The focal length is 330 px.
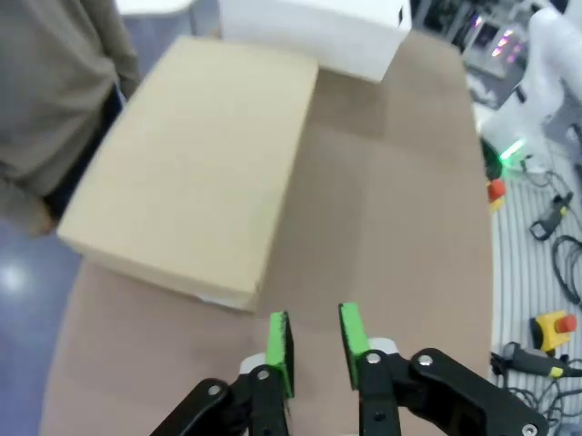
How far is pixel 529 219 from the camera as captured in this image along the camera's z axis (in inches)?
26.34

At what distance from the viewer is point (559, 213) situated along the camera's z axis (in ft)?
2.130

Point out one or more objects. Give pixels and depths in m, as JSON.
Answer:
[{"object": "box", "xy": [195, 163], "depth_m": 0.333}]

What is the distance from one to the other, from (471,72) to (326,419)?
2.510 meters

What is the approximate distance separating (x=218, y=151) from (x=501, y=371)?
2.071 ft

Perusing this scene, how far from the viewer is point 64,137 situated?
474 mm

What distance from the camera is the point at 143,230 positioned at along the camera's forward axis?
0.296m

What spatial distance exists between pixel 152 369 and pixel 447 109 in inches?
26.74

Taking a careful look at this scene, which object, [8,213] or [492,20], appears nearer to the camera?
[8,213]

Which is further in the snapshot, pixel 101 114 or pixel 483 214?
pixel 101 114

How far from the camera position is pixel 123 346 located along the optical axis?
1.176 feet

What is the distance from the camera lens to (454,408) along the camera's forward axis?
0.270 ft

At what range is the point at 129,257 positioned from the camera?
283 mm

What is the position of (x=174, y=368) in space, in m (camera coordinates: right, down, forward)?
(-0.144, 0.175, 0.358)

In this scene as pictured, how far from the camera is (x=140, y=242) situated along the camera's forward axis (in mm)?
291

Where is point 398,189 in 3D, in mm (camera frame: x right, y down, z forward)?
(165, -54, 497)

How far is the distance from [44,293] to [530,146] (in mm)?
1870

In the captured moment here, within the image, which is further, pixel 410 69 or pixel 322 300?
pixel 410 69
